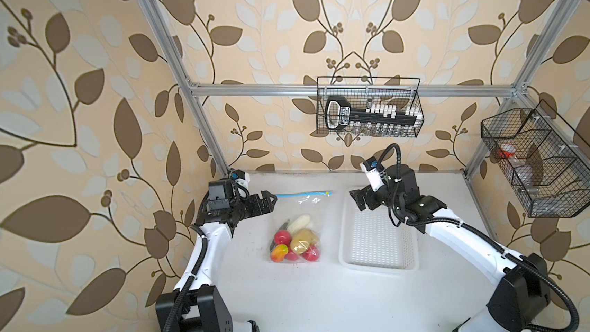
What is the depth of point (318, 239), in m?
0.994
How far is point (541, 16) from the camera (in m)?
0.770
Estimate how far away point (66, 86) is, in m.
0.525
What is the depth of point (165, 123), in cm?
84.4
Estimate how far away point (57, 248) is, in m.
0.511
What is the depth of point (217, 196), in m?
0.639
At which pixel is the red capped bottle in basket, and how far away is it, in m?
(507, 150), 0.821 m
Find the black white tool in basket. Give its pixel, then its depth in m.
(339, 114), 0.849 m
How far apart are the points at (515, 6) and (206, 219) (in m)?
1.048
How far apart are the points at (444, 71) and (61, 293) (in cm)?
119.9
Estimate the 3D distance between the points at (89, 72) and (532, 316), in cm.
101.9
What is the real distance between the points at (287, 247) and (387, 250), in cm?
37.5
